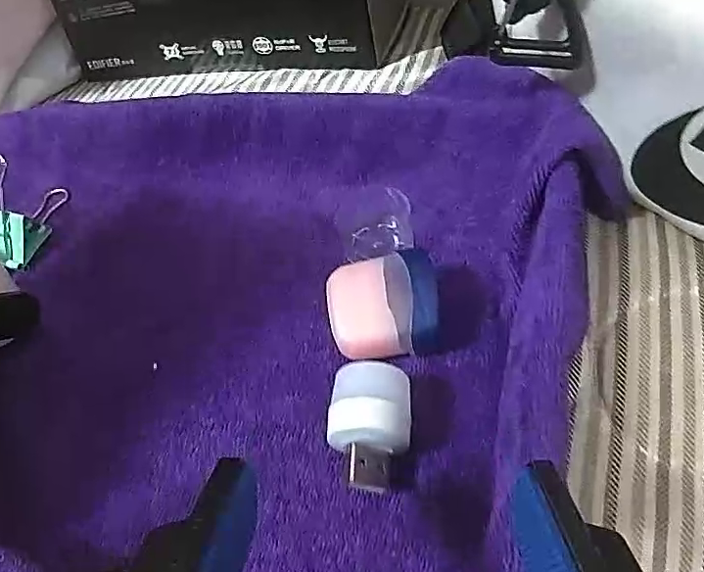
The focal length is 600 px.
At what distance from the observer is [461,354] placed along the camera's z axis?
0.189 m

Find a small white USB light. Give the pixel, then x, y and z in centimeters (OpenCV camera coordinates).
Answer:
(369, 408), at (0.5, 3.3, 15.9)

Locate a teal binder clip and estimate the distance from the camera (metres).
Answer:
(12,232), 0.254 metres

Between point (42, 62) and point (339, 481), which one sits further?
point (42, 62)

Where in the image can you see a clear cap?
(374, 232)

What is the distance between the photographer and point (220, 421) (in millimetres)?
189

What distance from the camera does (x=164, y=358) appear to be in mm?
209

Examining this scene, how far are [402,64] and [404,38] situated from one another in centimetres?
3.0

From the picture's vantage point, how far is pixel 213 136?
25.9 centimetres

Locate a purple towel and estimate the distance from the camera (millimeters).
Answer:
(198, 203), 260 millimeters

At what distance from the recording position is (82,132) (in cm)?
28.0

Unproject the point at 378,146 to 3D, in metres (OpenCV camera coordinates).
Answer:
(0.010, -0.056, 0.236)

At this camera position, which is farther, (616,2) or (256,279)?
(256,279)

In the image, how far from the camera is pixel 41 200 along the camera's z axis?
0.289 metres

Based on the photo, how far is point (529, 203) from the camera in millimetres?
195

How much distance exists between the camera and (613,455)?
0.538 feet

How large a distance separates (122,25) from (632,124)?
0.981 ft

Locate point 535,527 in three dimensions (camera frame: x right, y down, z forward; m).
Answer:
(0.032, 0.043, 0.097)

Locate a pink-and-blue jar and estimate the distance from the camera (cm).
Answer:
(384, 306), 18.4 cm

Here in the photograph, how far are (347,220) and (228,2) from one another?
16.5cm

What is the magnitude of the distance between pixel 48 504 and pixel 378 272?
13.9 cm
